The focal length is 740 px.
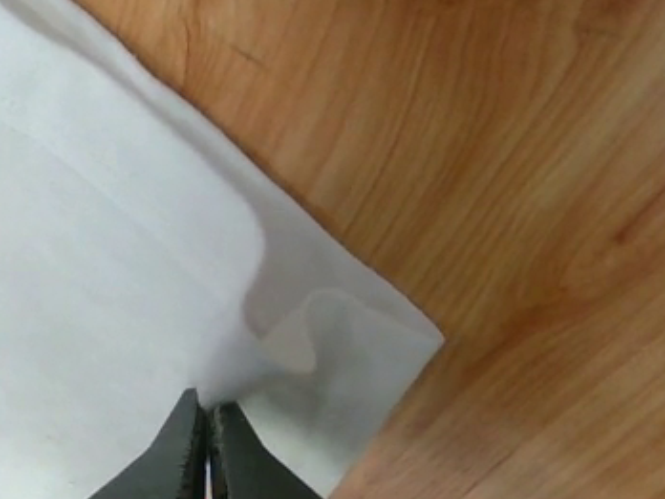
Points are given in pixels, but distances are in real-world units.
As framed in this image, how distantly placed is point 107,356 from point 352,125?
0.076m

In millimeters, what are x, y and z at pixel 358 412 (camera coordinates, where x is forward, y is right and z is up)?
(149, 5, -33)

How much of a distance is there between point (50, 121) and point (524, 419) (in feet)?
0.356

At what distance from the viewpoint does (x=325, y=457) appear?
0.507 feet

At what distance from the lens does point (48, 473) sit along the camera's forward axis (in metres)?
0.177

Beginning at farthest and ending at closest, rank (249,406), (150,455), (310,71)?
(249,406) → (310,71) → (150,455)

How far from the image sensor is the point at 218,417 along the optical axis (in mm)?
127

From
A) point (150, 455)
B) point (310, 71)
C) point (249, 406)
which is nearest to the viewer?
point (150, 455)

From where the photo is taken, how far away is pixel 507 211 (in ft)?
0.425

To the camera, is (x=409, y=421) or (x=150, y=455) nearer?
(x=150, y=455)

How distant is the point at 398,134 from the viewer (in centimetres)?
13.0

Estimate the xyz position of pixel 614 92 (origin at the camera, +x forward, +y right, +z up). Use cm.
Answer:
(12.0, 4.1, 2.3)

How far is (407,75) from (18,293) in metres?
0.098

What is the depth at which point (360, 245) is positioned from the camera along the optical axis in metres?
0.138

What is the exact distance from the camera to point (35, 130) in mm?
147

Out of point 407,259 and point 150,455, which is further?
point 407,259

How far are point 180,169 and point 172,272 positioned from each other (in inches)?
0.86

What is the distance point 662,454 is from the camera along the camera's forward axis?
0.446 ft

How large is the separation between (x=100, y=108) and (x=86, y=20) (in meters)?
0.016

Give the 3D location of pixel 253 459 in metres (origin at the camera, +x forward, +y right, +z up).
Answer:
(0.104, -0.011, -0.030)

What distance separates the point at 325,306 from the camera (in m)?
0.143

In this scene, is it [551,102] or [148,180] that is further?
[148,180]
